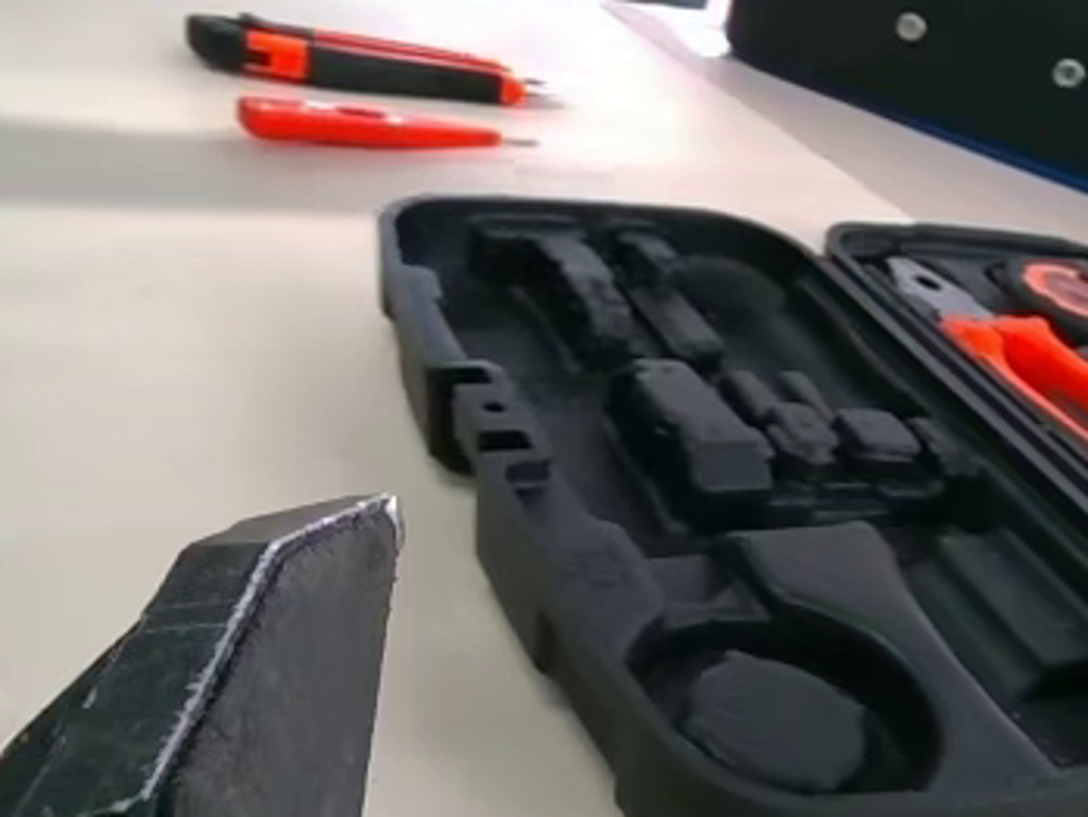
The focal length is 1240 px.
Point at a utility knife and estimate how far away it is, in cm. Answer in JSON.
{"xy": [356, 54], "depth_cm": 49.3}
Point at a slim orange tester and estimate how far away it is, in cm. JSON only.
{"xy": [375, 126], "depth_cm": 45.1}
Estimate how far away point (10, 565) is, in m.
0.225
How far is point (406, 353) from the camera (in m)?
0.296
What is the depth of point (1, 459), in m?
0.251
